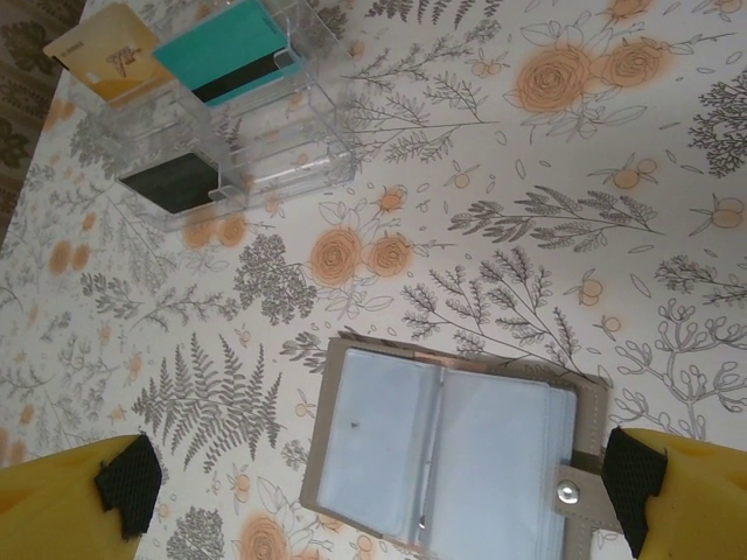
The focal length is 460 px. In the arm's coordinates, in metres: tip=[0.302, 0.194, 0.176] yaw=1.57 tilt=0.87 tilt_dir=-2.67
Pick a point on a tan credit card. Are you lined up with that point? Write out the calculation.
Tan credit card: at (105, 51)
Spot straight below the gripper: (528, 433)
Gap right in the picture ≈ -0.242 m
Gap up in the picture ≈ 0.262 m
Picture right, in the arm's axes = (cos(yaw), sin(yaw)) = (cos(1.57), sin(1.57)) = (0.001, 1.000)
Picture up, in the arm's axes = (-sin(yaw), cos(yaw)) = (-1.000, 0.001)
Move = gap right × picture right + gap up × picture up = -0.242 × (0.001, 1.000) + 0.262 × (-1.000, 0.001) = (-0.262, -0.242) m
Target = tip + move = (0.302, 0.194) + (-0.262, -0.242) = (0.040, -0.048) m
Distance to move = √((-0.262)² + (-0.242)²) = 0.357 m
Lined up (within 0.02 m)? 0.357 ≥ 0.02, so no
